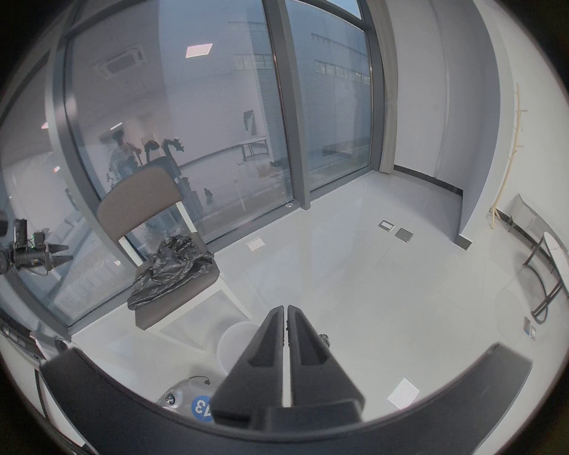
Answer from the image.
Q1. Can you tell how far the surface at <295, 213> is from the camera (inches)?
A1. 58

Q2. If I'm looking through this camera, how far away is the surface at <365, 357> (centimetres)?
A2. 52

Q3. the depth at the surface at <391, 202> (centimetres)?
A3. 140

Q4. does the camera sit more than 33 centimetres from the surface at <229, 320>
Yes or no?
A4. yes

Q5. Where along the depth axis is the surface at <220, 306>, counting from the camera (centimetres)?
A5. 83

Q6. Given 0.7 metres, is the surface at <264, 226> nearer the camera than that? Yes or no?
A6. no

